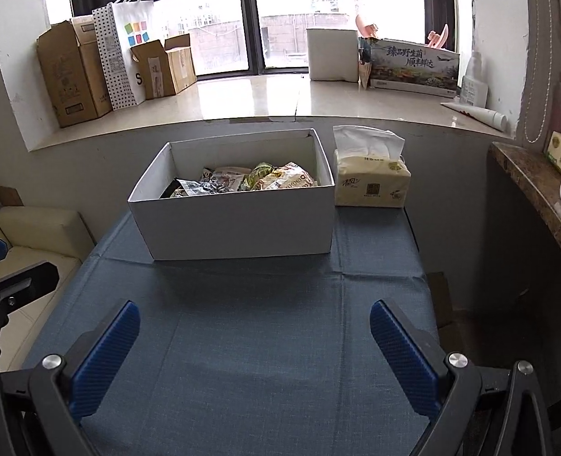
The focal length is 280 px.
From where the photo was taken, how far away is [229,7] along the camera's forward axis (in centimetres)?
82.0

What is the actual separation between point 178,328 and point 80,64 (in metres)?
0.891

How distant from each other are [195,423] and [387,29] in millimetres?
1250

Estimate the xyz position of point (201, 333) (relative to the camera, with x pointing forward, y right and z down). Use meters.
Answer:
(0.326, -0.098, 0.136)

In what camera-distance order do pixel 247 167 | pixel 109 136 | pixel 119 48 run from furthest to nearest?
pixel 119 48, pixel 109 136, pixel 247 167

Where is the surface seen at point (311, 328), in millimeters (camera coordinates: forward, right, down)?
(329, 40, 125)

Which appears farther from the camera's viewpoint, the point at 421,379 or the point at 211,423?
the point at 211,423

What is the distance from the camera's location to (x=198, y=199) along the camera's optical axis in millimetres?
350

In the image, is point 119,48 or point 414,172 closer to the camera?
point 414,172

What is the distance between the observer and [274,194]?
0.351 m

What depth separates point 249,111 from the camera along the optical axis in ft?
1.920

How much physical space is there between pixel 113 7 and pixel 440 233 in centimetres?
120.7

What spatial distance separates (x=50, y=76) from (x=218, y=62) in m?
0.685

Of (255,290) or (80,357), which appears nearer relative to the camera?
(80,357)

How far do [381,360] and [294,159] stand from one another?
0.390 m

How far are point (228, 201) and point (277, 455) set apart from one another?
0.308 meters

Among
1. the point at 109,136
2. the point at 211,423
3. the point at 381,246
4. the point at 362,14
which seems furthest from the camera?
the point at 362,14

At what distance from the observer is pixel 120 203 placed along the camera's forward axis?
29.42 inches

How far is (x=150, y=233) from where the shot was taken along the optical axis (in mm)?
387

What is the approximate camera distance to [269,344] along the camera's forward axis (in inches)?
12.38

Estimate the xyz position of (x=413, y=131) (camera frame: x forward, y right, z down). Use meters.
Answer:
(0.523, 0.288, -0.202)

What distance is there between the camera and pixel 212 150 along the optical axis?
0.518 metres

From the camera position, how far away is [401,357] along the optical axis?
86 millimetres
